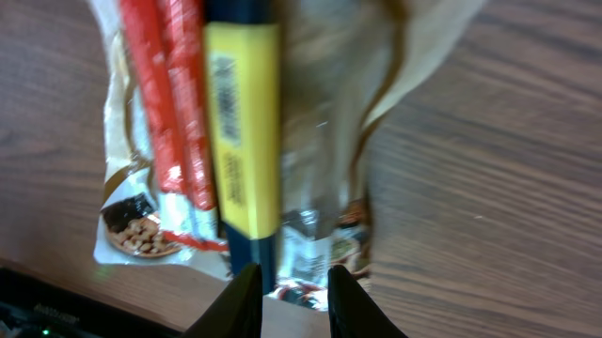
Are the camera and the spot at pixel (558,184) separated by more than 20 centimeters?

no

For the packet at (243,122) and the spot at pixel (471,324), which is farther from the camera?

the spot at pixel (471,324)

What's the distance from my viewpoint to the spot at pixel (409,122) (cm)?

~12.5 centimeters

Give me the depth of the spot at pixel (388,32). [cm]

~9.9 centimeters

Nearer to camera: the spot at pixel (41,193), or the spot at pixel (534,28)?

the spot at pixel (534,28)

From the camera, how far is the spot at pixel (71,206) (cm)?

~22.0 centimeters

